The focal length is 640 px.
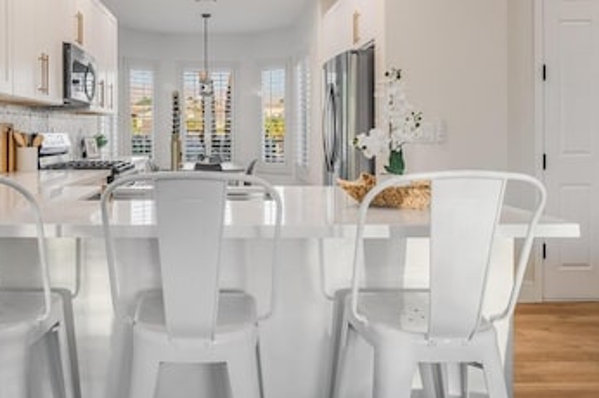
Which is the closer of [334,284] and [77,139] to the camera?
[334,284]

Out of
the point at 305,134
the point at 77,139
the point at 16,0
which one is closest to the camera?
the point at 16,0

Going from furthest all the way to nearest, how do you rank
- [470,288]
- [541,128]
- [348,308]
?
[541,128], [348,308], [470,288]

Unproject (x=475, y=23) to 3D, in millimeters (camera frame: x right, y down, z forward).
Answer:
(1093, -1113, 4117)

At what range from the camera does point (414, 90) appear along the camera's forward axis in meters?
4.09

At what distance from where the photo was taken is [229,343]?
1.60m

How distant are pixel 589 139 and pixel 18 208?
3.78 m

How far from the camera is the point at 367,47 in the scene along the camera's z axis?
4.52 meters

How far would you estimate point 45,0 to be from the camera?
3668mm

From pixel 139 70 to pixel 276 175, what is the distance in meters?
2.39

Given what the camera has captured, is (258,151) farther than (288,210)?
Yes

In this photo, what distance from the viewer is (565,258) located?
179 inches

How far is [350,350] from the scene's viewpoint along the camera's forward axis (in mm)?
2093

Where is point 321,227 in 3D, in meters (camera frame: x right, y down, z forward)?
(0.05, 0.07, 1.75)

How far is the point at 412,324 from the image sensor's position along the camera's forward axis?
1.72m

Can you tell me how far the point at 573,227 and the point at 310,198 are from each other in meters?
0.86

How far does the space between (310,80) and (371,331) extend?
576 cm

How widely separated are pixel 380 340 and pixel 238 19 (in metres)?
6.73

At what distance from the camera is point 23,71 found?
3.24 metres

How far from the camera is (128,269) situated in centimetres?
201

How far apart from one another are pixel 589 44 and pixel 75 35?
356cm

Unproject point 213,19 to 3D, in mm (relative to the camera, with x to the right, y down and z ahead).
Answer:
(-1072, -2245, 7777)
